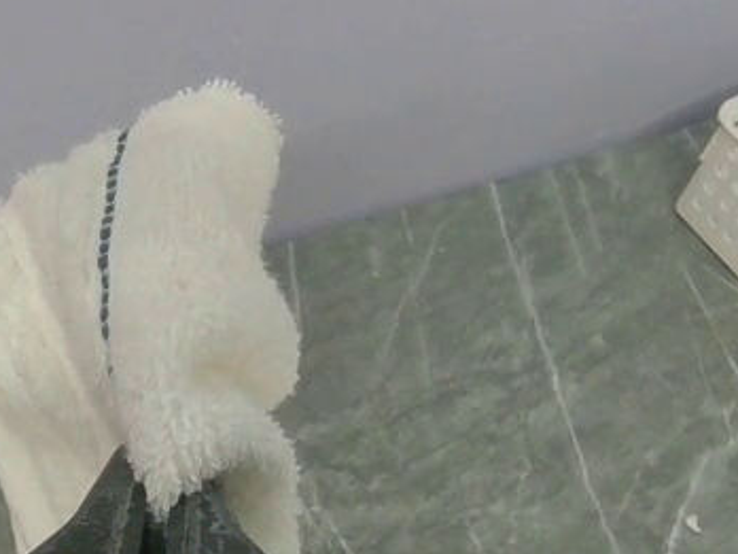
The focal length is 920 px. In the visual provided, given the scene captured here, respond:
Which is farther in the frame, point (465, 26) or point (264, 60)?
point (465, 26)

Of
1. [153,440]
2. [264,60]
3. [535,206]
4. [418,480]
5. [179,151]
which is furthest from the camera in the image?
[535,206]

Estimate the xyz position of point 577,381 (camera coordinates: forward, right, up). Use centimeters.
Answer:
(57.3, 12.2, -6.4)

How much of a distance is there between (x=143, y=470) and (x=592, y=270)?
1.745 ft

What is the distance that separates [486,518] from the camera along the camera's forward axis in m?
0.51

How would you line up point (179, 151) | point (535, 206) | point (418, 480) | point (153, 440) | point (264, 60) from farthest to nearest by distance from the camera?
point (535, 206), point (418, 480), point (264, 60), point (179, 151), point (153, 440)

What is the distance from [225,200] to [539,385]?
429mm

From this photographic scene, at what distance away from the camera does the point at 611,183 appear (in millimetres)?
672

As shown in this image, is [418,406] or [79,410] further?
[418,406]

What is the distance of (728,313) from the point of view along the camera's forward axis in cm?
62.5

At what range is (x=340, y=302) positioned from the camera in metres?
0.57

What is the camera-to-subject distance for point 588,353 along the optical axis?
58.6 cm

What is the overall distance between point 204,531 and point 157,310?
0.05 meters

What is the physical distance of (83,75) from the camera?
16.58 inches

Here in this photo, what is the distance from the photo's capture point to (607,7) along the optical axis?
1.880 feet

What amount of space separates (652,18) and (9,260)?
0.52 metres

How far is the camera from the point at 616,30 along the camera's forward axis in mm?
594

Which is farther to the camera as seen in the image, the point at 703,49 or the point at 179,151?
the point at 703,49

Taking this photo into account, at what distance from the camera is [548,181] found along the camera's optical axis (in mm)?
662

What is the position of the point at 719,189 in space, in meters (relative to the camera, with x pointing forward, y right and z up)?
(0.625, 0.215, 0.052)

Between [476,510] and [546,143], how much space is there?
0.27m

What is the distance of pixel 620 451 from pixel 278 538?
1.441 ft

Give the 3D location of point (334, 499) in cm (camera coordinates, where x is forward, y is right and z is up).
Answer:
(49.8, -2.0, -12.2)
